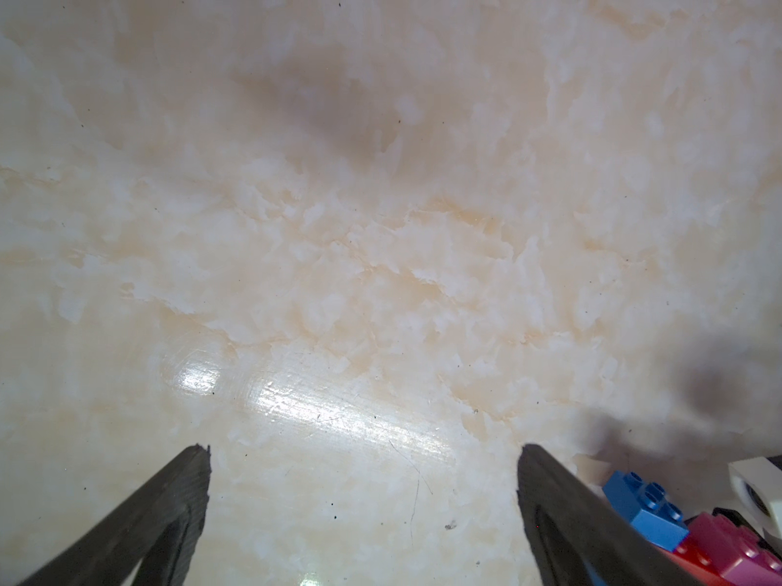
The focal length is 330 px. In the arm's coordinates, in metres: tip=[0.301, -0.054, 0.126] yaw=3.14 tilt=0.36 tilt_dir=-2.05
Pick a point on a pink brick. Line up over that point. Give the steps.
Pink brick: at (745, 564)
Spot straight below the gripper: (327, 340)
Error right in the image ≈ 0.267 m
Error up in the image ≈ -0.142 m
Image right, in the arm's axes = (cos(yaw), sin(yaw)) = (cos(3.14), sin(3.14)) = (-1.000, 0.002)
Image up, in the arm's axes = (-sin(yaw), cos(yaw)) = (-0.002, -1.000)
Move = error right × image right + error up × image up = 0.267 × (-1.000, 0.002) + (-0.142) × (-0.002, -1.000) = (-0.267, 0.143) m
Goal = tip + move = (0.301, -0.054) + (-0.267, 0.143) = (0.034, 0.089) m
Length of the move = √((-0.267)² + 0.143²) = 0.303 m
Lined up before the move (within 0.02 m)? 0.303 ≥ 0.02, so no
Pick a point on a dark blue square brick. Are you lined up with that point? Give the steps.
Dark blue square brick: at (637, 499)
Spot straight below the gripper: (327, 340)
Error right in the image ≈ 0.206 m
Error up in the image ≈ -0.107 m
Image right, in the arm's axes = (cos(yaw), sin(yaw)) = (cos(3.14), sin(3.14)) = (-1.000, 0.002)
Image up, in the arm's axes = (-sin(yaw), cos(yaw)) = (-0.002, -1.000)
Move = error right × image right + error up × image up = 0.206 × (-1.000, 0.002) + (-0.107) × (-0.002, -1.000) = (-0.206, 0.107) m
Goal = tip + move = (0.301, -0.054) + (-0.206, 0.107) = (0.095, 0.053) m
Length of the move = √((-0.206)² + 0.107²) = 0.232 m
Lined up (within 0.02 m)? 0.232 ≥ 0.02, so no
